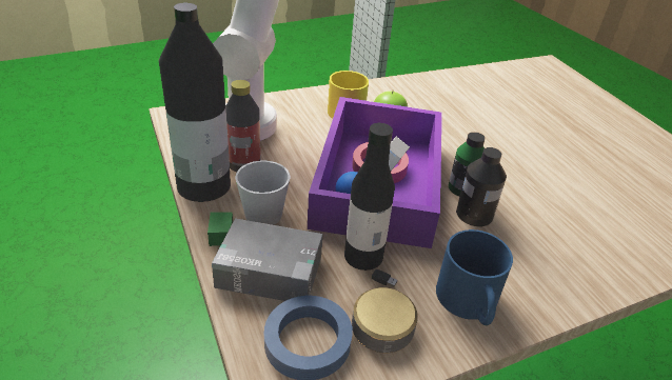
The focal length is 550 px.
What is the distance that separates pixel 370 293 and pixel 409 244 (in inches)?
5.96

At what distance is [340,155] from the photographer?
1.03 metres

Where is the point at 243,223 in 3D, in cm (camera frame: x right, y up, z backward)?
(-13.3, -4.9, -80.4)

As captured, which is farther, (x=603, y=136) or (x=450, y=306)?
(x=603, y=136)

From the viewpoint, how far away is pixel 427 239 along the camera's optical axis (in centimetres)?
84.9

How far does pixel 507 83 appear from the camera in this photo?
1.32 metres

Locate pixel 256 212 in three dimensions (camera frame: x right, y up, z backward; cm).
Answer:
(-12.1, -3.4, -84.6)

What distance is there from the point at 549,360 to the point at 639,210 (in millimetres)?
1021

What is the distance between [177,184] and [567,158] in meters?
0.75

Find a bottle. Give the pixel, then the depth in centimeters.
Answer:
(242,126), 91.7 centimeters

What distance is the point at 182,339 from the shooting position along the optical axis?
181.2cm

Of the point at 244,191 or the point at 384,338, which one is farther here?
the point at 244,191

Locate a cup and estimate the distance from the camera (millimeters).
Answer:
(262, 182), 893 millimeters

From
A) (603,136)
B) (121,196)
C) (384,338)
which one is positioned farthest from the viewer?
(121,196)

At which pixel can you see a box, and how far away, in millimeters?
(268, 260), 752 millimeters

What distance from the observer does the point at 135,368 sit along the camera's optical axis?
1.72 m

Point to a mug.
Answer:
[467,286]

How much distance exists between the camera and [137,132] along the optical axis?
2.69m

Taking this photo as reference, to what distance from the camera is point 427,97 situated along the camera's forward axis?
48.67 inches

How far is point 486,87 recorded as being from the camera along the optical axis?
1293 mm

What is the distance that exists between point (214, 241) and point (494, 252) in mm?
412
